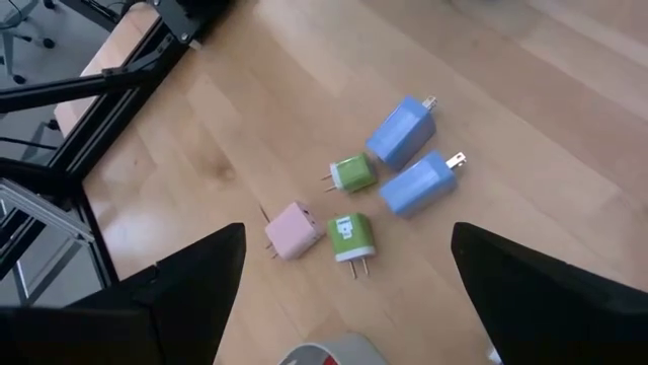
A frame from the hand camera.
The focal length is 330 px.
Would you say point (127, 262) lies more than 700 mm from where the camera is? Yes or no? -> No.
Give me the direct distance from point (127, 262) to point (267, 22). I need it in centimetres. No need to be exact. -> Straight line: 37 cm.
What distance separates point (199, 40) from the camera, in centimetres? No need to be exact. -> Somewhere near 47 cm.
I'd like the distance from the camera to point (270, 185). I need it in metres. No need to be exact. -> It's roughly 0.37 m from the lens.
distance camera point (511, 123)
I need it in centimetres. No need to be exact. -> It's 28 cm away.
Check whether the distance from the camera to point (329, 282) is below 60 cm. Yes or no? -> Yes.
